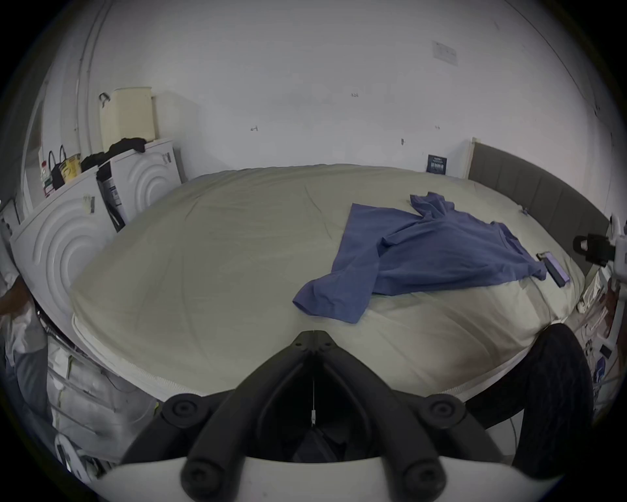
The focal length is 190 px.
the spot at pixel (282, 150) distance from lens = 109 cm
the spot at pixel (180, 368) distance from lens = 18 cm
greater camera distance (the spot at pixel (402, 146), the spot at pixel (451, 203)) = The spot at pixel (402, 146)
